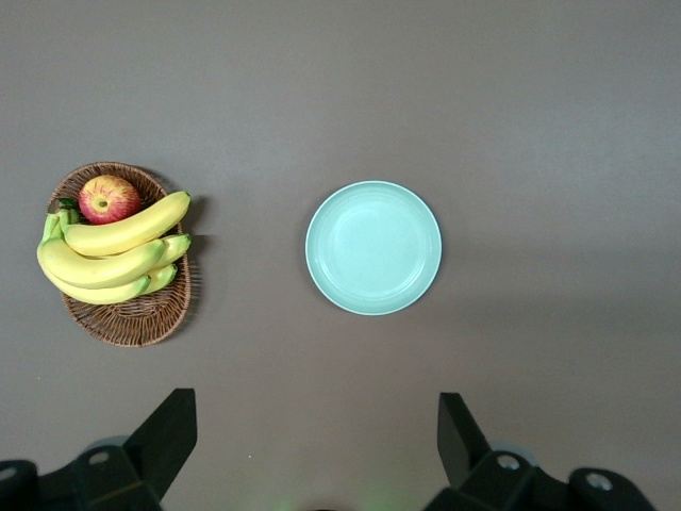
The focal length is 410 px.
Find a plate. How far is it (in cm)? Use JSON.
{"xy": [372, 242], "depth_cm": 62.5}
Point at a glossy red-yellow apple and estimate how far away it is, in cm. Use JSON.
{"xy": [108, 199], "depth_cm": 55.9}
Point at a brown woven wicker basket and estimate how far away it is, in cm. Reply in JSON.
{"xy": [145, 319], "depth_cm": 64.9}
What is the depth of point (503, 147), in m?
0.601
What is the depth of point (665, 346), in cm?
64.0
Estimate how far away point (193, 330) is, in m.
0.661
